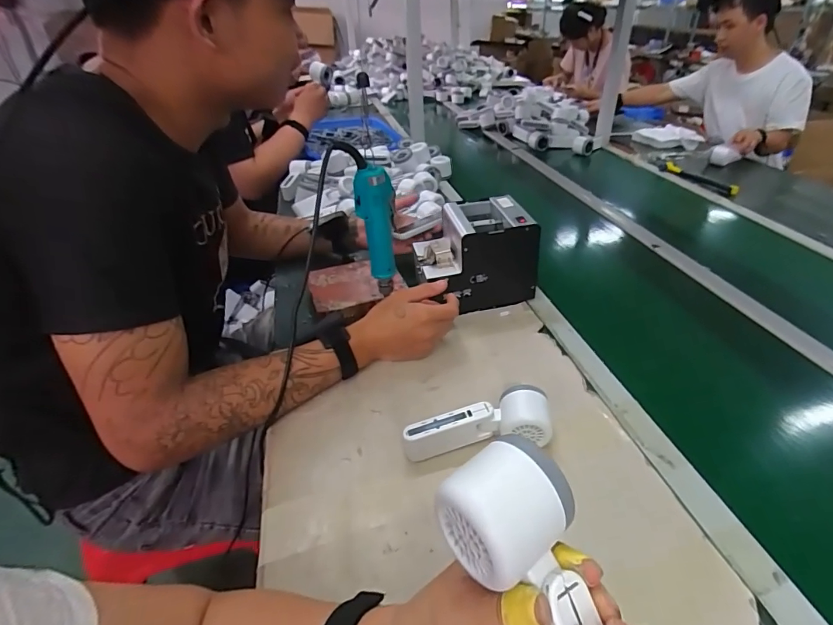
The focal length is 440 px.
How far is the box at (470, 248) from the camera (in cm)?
73.0
